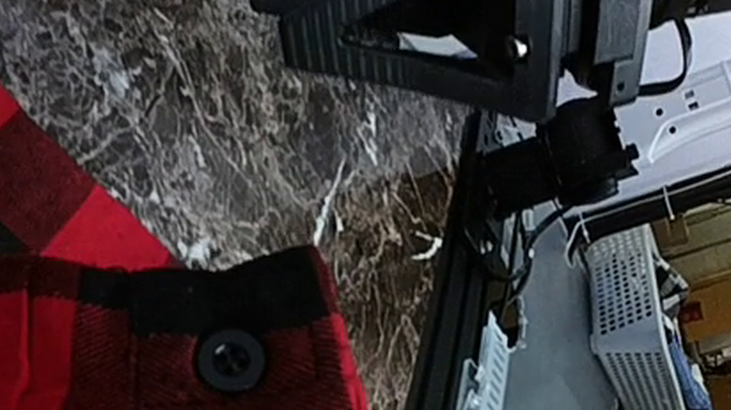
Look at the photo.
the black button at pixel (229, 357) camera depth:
10.3 cm.
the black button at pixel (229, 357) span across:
1.2 cm.
